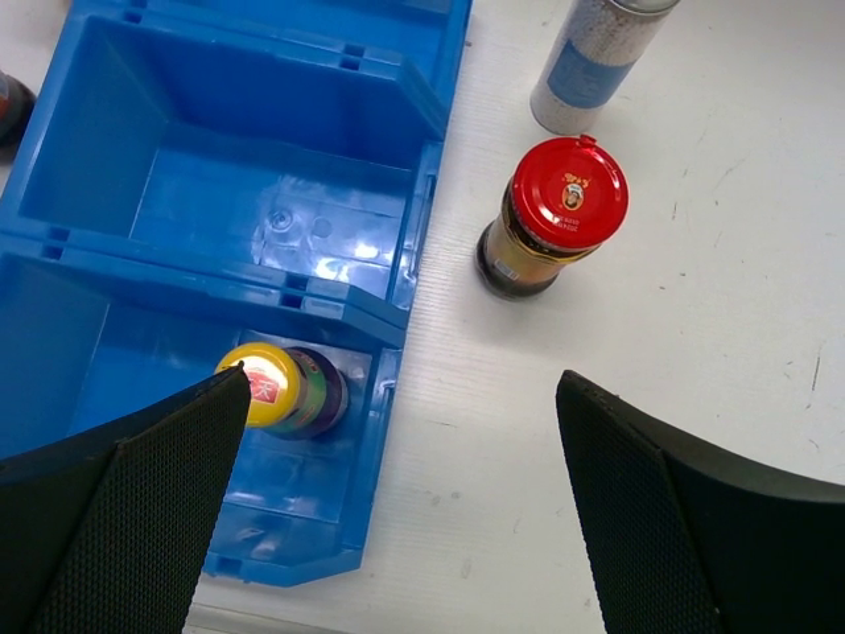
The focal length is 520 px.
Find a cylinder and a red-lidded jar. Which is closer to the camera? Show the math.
Cylinder: at (605, 33), depth ≈ 32.9 cm
Red-lidded jar: at (564, 204), depth ≈ 28.4 cm
Comparison: 28.4 < 32.9
Closer: red-lidded jar
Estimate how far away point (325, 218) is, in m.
0.411
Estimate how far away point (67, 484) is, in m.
0.075
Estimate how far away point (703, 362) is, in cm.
41.5
